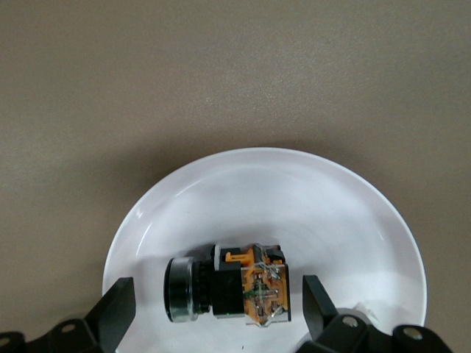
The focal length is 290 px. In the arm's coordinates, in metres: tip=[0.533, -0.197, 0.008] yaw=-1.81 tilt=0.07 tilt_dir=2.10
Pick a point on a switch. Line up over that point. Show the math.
Switch: pixel (224, 290)
Where the gripper would land: (218, 281)
Error right in the image: about 0.006 m
Error up in the image: about 0.002 m
Image right, in the arm's axes = (cos(yaw), sin(yaw)) = (cos(-1.81), sin(-1.81)) = (-0.237, -0.972)
Image up, in the arm's axes = (-sin(yaw), cos(yaw)) = (0.972, -0.237)
Move = error right * image right + error up * image up = 0.006 * (-0.237, -0.972) + 0.002 * (0.972, -0.237) = (0.001, -0.006) m
Goal = tip + move = (0.533, -0.197) + (0.001, -0.006) = (0.534, -0.203) m
Distance to move = sqrt(0.001^2 + (-0.006)^2) = 0.006 m
Lined up before moving (within 0.02 m)? 0.006 < 0.02, so yes
